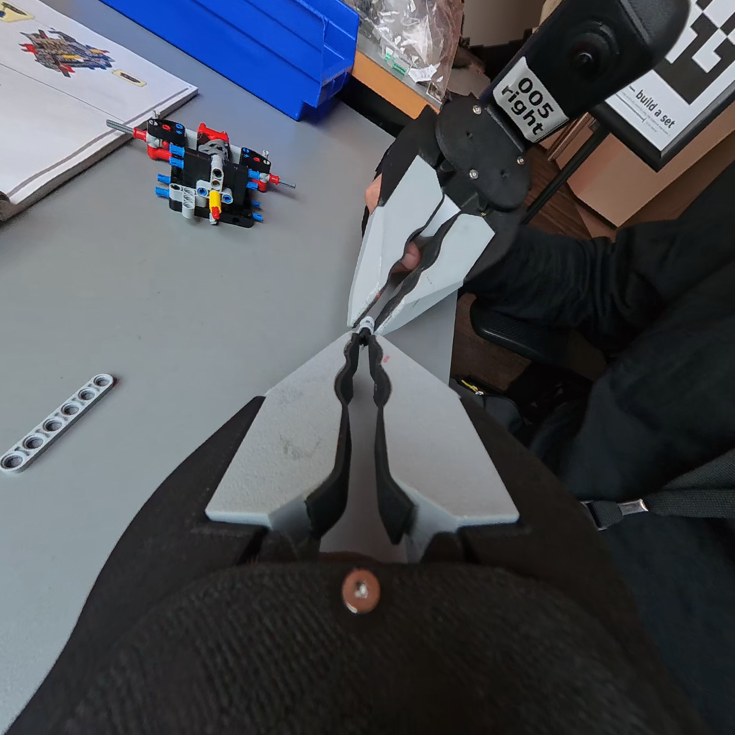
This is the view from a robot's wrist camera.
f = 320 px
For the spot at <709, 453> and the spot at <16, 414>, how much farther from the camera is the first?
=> 9.7 centimeters
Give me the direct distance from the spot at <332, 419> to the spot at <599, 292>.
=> 41.6 centimeters
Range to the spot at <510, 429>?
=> 39.8 centimeters
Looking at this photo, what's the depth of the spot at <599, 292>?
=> 37.7 centimeters
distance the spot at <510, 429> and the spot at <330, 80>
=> 49.8 centimeters
